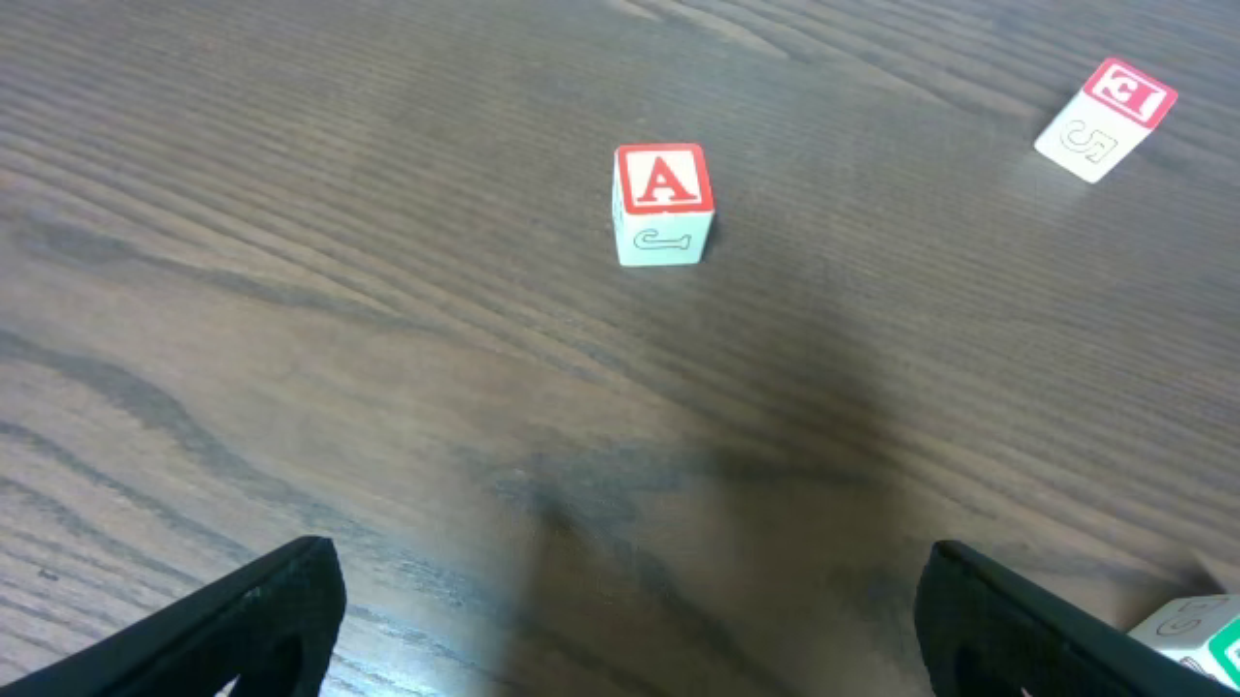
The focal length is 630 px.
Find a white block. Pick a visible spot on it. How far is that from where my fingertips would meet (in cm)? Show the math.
Where the fingertips would meet: at (619, 572), depth ≈ 9.5 cm
White block: at (1116, 109), depth ≈ 23.8 cm
Ahead = object depth − fingertip depth = 23.8 − 9.5 = 14.3 cm
Right of the fingertips ≈ 18.9 cm
Down from the fingertips ≈ -12.6 cm
Total distance = √(ahead² + right² + down²) = √(14.3² + 18.9² + (-12.6)²) = 26.8 cm
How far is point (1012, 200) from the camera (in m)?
0.254
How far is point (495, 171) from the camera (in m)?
0.241
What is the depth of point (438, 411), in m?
0.199
